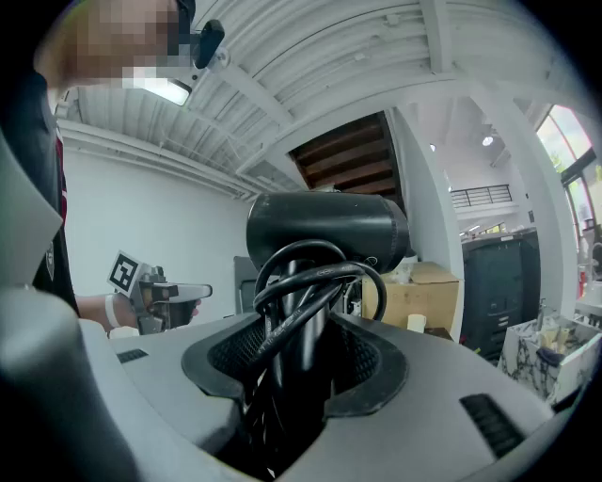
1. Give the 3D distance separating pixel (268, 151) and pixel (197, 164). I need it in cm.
95.8 cm
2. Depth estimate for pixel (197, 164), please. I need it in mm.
1476 mm
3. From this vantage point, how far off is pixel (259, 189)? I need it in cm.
235.6 cm
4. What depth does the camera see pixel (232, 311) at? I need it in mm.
2058 mm
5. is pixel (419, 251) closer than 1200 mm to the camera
no
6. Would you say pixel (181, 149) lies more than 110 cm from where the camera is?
yes
